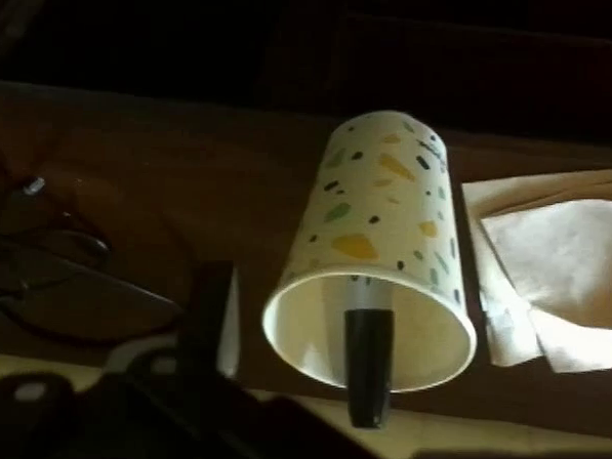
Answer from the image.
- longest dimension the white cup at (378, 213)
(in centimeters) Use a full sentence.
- Taking its longest dimension, the white cup at (378, 213) measures about 13.7 cm.
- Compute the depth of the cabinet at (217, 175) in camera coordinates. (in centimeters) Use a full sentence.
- Along the camera's viewing axis, the cabinet at (217, 175) is 42.0 cm out.
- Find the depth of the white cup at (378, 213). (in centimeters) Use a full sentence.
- The range from the camera to the white cup at (378, 213) is 30.5 cm.
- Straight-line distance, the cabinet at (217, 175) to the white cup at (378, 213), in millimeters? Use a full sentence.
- The vector from the cabinet at (217, 175) to the white cup at (378, 213) has a length of 140 mm.
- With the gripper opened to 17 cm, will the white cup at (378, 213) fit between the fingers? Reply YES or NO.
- YES
